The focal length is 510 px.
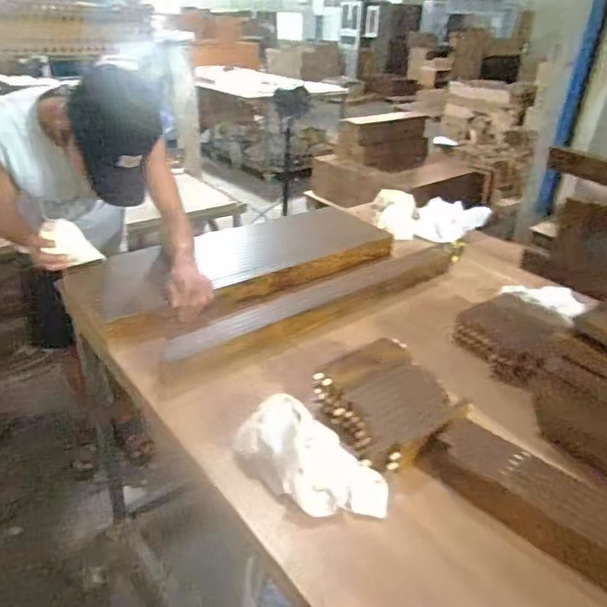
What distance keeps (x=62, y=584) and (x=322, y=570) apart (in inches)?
47.79

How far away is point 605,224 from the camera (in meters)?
1.284

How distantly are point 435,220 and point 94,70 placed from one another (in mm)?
1065

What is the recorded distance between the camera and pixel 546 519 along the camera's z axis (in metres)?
0.682

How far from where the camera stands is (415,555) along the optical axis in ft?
2.246

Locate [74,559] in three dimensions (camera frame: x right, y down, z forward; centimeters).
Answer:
(-69.9, 78.1, 155.9)

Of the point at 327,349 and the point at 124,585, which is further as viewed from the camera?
the point at 124,585

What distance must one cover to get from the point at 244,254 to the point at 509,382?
1486 mm

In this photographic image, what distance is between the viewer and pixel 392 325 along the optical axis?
46.37 inches

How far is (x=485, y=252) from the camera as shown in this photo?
1.524 metres

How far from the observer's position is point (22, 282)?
80.20 inches

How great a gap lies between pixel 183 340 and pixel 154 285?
0.559 feet

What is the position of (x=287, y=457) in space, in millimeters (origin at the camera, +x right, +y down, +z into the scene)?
(-22, 221, 732)

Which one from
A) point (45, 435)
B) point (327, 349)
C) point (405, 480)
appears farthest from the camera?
point (45, 435)

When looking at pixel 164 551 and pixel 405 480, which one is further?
pixel 164 551

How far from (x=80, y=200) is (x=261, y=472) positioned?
878 mm

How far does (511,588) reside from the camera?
0.633 meters

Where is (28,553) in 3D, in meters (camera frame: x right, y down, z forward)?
(-0.896, 0.813, 1.663)

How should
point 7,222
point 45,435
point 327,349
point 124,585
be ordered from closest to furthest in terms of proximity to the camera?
point 327,349
point 7,222
point 124,585
point 45,435

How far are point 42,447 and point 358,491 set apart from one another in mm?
1685

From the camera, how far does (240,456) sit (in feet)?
2.601

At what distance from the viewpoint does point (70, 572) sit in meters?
1.525

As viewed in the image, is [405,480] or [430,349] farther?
[430,349]
